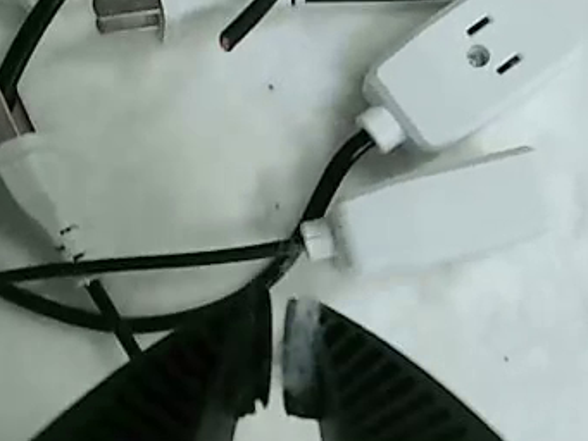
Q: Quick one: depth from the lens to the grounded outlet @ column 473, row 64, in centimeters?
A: 19.4 centimeters
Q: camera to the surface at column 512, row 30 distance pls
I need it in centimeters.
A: 19.3 centimeters
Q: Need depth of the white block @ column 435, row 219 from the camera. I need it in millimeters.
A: 187 millimeters
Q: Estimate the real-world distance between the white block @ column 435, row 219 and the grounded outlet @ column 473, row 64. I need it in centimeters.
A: 4.1 centimeters
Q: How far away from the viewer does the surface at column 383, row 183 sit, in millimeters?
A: 185 millimeters
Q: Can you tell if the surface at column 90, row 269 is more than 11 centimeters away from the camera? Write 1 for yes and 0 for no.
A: 1
